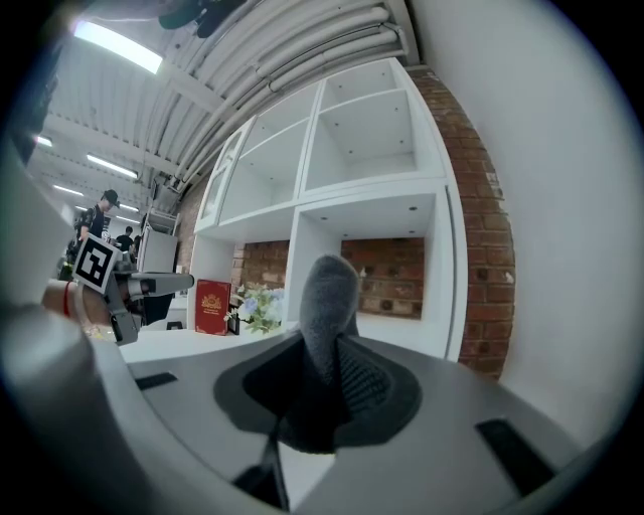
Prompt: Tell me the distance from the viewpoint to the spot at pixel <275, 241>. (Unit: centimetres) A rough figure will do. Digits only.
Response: 77

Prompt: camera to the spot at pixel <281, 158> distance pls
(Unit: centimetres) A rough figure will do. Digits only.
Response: 55

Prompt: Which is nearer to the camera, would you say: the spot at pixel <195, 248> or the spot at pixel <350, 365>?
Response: spot at pixel <350, 365>

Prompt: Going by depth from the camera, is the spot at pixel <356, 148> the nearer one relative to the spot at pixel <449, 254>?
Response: no

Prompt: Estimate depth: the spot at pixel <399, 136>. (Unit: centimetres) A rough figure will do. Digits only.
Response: 39

